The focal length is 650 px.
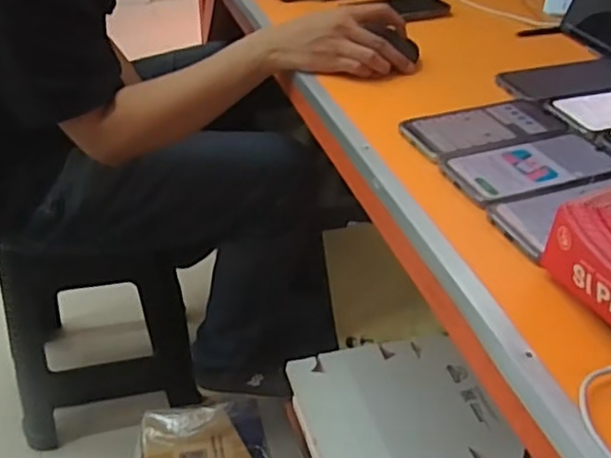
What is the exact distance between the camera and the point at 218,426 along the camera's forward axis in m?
1.031

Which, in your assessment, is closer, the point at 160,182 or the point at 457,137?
the point at 457,137

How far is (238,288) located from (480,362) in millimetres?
689

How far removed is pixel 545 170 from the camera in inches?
24.41

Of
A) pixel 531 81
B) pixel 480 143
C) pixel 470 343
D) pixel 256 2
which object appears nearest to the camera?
pixel 470 343

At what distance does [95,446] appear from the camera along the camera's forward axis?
1.389 metres

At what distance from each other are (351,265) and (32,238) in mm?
555

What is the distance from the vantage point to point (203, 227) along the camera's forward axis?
1051 mm

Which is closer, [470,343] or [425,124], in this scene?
[470,343]

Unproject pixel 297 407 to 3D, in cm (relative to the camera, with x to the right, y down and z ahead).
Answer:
(-1.2, 29.2, 106.3)

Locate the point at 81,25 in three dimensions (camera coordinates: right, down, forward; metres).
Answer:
(-0.287, -0.261, 0.828)

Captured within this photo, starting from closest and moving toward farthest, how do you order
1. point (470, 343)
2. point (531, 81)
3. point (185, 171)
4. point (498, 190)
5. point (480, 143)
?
point (470, 343)
point (498, 190)
point (480, 143)
point (531, 81)
point (185, 171)

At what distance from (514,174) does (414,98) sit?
17.6 centimetres

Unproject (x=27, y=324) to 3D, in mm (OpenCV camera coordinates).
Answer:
(-517, 178, 1199)

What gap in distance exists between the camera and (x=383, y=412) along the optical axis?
106.3 centimetres

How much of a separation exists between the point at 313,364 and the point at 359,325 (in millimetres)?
147

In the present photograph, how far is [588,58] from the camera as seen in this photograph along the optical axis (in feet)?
2.855

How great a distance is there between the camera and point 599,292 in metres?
0.439

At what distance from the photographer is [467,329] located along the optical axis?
0.493 m

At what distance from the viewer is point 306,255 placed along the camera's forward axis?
1170mm

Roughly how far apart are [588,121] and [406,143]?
21.5 cm

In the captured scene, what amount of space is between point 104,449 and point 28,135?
796mm

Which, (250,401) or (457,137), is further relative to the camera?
(250,401)
